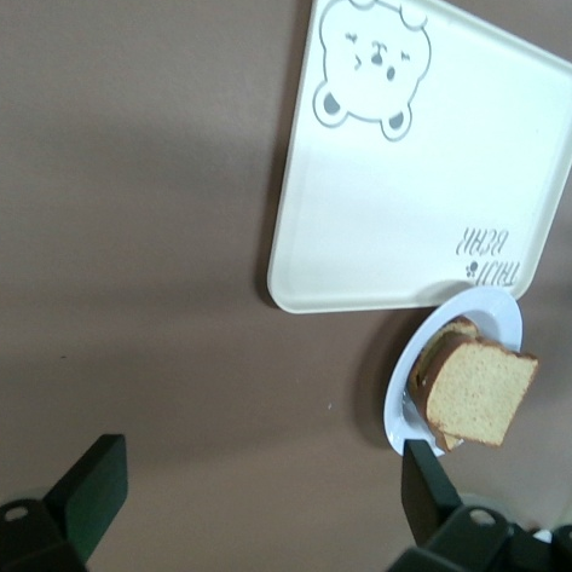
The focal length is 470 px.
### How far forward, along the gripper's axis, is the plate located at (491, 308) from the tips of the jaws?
That'd be 0.365 m.

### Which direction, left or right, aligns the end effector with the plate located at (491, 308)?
Right.

